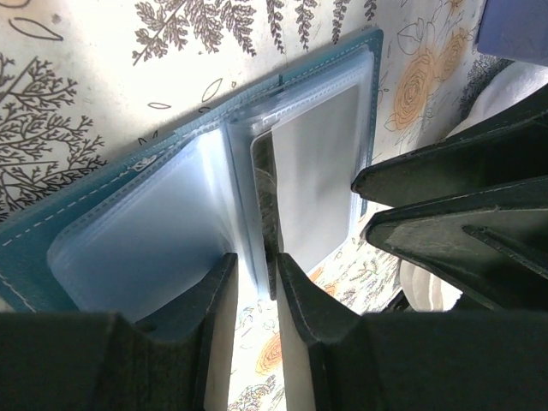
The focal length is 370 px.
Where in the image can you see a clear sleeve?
(245, 180)

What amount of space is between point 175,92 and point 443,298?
306 mm

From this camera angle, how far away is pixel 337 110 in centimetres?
13.9

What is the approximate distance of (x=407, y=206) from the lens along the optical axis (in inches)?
5.56

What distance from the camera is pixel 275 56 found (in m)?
0.124

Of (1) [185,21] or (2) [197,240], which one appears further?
(2) [197,240]

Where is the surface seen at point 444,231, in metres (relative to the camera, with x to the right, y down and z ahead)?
(0.063, 0.010, 0.137)

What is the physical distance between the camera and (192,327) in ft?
0.236

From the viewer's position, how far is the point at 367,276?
0.290 meters

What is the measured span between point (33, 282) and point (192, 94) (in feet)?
0.215

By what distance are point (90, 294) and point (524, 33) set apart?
261 millimetres

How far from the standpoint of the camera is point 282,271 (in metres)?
0.121

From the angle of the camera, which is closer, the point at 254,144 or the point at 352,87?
the point at 254,144

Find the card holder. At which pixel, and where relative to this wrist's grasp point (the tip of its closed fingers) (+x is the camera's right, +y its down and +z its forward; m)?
(9, 248), offset (-0.055, -0.010, -0.066)

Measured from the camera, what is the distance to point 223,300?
97 mm

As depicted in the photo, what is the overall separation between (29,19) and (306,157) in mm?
91

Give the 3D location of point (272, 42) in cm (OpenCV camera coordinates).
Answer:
(-0.1, -5.3, 12.0)

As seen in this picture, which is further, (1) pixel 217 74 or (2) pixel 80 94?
(1) pixel 217 74

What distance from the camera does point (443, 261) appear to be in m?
0.148
